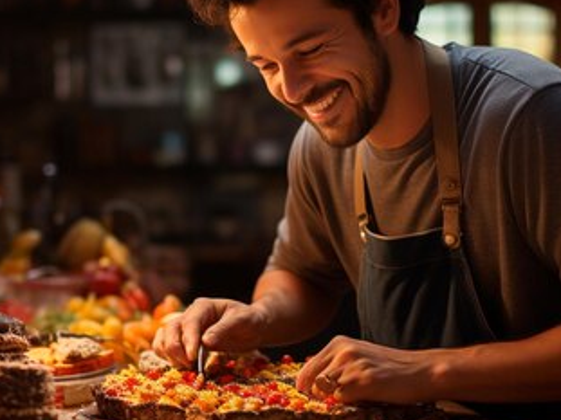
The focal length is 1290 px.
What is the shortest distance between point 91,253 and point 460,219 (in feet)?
11.4

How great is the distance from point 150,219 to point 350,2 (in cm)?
740

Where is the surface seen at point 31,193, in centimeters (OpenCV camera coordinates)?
(-194, -13, 996)

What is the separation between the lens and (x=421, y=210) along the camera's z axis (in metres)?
3.24

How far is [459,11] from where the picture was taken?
10518mm

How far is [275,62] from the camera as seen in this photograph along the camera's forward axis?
3.03 meters

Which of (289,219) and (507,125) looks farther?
(289,219)

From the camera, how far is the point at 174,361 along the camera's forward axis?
3100 mm

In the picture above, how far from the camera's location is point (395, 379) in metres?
2.67

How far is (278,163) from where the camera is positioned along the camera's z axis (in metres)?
10.2

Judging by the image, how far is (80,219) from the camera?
689 cm

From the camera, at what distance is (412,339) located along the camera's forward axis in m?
3.19

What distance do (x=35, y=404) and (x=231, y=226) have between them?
794 centimetres

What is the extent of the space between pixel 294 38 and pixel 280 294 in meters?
0.93

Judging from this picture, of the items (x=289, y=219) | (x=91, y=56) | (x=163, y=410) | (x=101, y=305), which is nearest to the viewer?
(x=163, y=410)

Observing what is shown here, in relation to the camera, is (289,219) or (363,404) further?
(289,219)

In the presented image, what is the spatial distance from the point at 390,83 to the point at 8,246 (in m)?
3.66

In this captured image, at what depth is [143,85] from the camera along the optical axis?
10.4 metres

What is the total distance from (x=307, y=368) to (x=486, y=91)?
2.79ft

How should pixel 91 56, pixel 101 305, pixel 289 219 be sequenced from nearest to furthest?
pixel 289 219 < pixel 101 305 < pixel 91 56

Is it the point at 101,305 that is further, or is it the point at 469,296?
the point at 101,305

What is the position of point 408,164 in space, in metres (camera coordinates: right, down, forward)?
(0.32, -0.11, 3.24)

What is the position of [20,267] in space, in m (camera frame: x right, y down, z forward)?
(-1.20, 0.27, 5.89)
